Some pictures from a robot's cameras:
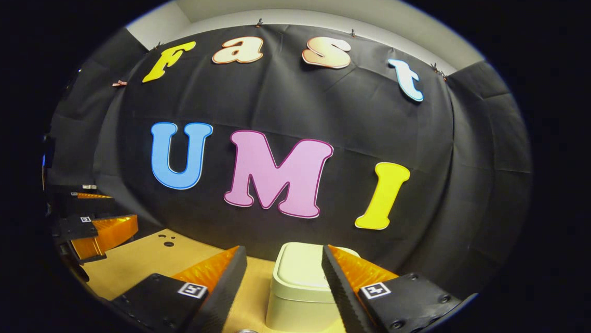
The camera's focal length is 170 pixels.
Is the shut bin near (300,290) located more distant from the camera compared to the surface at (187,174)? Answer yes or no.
No
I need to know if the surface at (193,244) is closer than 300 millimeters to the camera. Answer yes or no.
No
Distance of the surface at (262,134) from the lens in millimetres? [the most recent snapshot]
535 millimeters
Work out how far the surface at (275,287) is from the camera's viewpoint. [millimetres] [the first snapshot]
205 millimeters
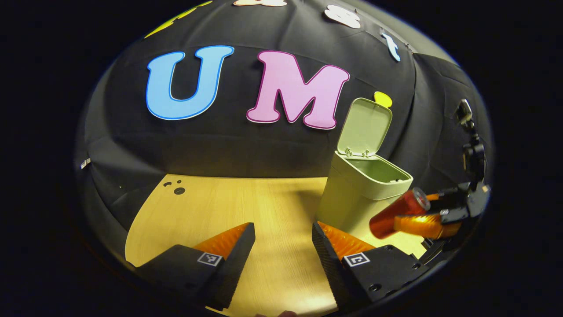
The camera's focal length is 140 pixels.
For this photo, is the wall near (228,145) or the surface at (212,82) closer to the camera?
The surface at (212,82)
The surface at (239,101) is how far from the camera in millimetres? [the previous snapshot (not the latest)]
528 millimeters
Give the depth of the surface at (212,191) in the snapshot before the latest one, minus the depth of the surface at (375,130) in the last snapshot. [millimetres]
183 millimeters
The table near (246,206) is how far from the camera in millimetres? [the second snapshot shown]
499 millimeters
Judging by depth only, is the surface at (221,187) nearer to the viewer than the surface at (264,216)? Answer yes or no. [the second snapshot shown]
No
